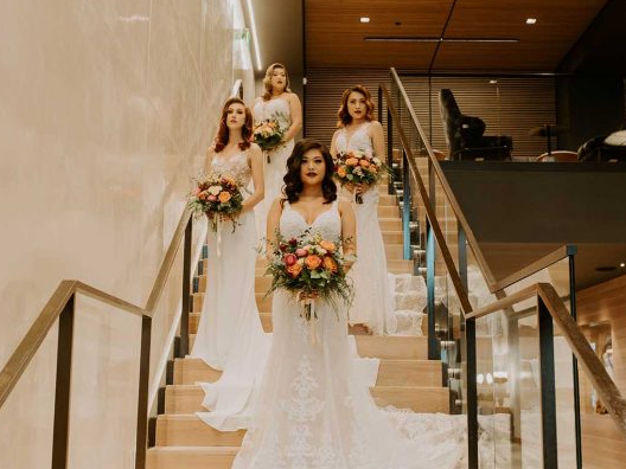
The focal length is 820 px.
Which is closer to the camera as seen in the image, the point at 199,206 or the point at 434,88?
the point at 199,206

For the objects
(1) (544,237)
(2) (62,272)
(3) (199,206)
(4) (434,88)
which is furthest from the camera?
(4) (434,88)

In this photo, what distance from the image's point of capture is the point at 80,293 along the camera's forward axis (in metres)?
3.52

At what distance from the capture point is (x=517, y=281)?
393 centimetres

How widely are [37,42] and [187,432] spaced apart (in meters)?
2.72

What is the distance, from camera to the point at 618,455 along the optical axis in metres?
13.9

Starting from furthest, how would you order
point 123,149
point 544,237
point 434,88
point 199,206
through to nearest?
point 434,88 > point 544,237 > point 199,206 > point 123,149

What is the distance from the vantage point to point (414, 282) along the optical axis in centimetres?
733

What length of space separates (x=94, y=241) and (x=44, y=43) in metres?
1.07

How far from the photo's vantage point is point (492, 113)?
11526 millimetres

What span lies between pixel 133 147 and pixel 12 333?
201 centimetres

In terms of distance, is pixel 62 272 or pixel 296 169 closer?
pixel 62 272

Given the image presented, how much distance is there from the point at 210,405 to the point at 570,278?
284 cm

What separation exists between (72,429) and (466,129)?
25.1 feet

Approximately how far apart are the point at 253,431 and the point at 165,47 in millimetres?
2900

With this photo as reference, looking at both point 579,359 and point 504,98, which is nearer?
point 579,359

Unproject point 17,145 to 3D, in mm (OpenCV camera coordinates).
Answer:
(-1120, -339, 3118)

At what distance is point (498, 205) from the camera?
9939mm

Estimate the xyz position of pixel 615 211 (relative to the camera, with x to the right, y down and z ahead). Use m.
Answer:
(3.69, -0.28, 9.99)

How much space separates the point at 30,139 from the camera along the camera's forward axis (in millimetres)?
3247

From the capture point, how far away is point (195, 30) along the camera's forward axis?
7.39 meters

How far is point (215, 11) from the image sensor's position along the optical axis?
29.0 feet

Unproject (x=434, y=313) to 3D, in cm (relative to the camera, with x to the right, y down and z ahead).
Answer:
(92, 60, 620)
